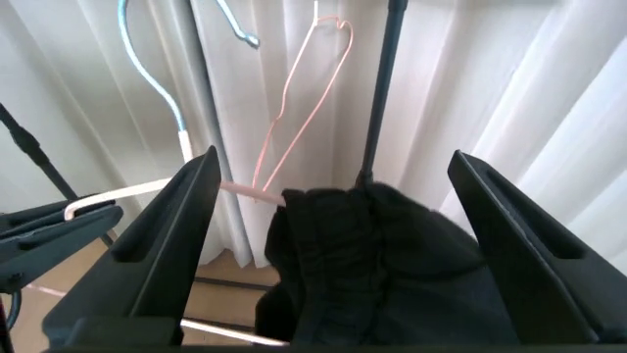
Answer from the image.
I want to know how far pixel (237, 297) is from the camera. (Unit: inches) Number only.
48.3
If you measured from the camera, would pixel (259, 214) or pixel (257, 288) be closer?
pixel (259, 214)
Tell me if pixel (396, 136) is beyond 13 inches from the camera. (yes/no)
Yes.
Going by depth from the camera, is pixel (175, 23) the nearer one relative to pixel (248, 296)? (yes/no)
Yes.
